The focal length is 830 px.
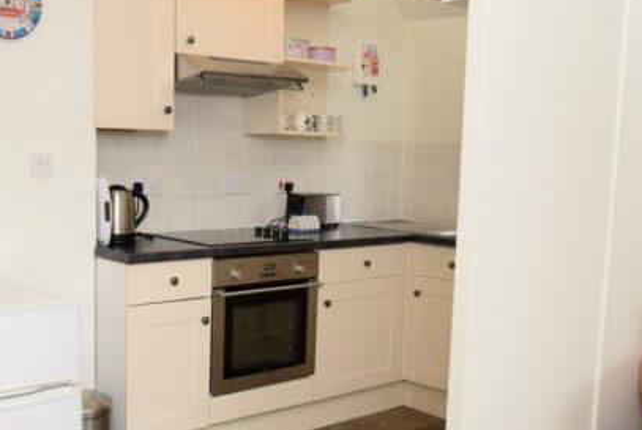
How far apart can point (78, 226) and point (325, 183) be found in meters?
1.83

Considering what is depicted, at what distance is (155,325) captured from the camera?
3.33 meters

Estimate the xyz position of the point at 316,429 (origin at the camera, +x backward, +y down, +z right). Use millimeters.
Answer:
(-4082, 1075, -25)

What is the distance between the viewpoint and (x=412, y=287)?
4.38 m

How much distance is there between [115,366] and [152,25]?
1.47 m

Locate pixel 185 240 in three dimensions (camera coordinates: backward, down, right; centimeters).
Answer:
(-375, 12, -62)

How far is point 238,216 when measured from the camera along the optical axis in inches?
172

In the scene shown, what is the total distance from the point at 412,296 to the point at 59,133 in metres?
2.07

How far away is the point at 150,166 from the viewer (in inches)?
155

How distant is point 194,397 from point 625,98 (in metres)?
2.10

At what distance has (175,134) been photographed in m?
4.05

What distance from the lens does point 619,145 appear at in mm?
3241

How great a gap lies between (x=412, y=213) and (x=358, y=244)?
1164 millimetres

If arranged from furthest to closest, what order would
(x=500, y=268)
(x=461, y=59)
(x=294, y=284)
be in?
(x=461, y=59) > (x=294, y=284) > (x=500, y=268)

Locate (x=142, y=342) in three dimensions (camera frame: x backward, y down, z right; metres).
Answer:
(-3.29, 0.52, -0.73)

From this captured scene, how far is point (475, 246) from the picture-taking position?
265 cm

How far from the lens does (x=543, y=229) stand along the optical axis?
2.92 meters

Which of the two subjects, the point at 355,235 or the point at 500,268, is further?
the point at 355,235

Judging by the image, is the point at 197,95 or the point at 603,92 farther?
the point at 197,95

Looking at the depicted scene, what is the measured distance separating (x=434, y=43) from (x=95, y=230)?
255 cm

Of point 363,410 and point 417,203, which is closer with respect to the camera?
point 363,410

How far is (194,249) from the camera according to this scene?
340 cm

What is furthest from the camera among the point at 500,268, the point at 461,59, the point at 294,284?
the point at 461,59
